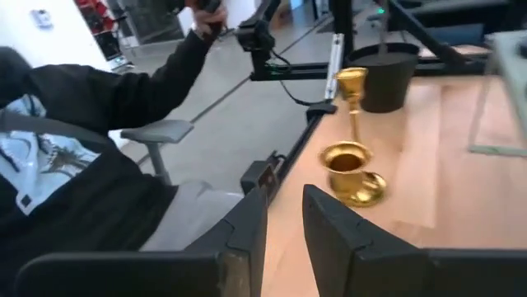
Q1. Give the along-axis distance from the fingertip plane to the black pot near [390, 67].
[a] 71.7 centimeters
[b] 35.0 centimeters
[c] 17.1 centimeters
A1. b

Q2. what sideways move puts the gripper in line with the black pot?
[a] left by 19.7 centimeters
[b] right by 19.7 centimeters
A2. b

